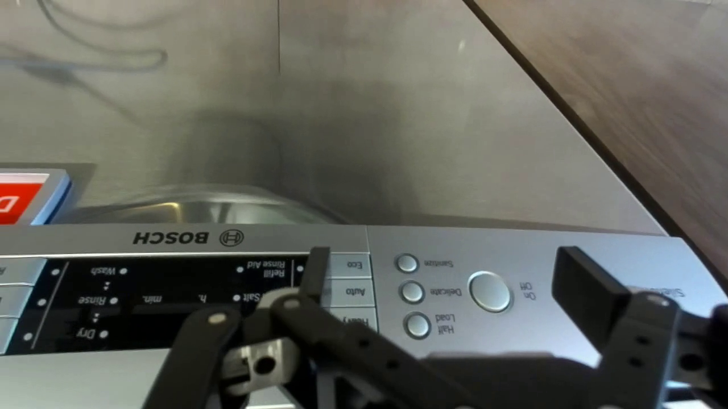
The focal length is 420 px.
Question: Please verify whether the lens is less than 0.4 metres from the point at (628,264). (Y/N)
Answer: Y.

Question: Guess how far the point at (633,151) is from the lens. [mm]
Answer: 354 millimetres, roughly.

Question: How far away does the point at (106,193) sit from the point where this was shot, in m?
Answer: I'd estimate 0.248 metres.

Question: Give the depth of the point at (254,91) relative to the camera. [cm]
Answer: That's 35.9 centimetres.

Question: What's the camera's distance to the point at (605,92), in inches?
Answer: It's 17.2 inches away.

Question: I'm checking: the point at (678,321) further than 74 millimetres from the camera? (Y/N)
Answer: Y.

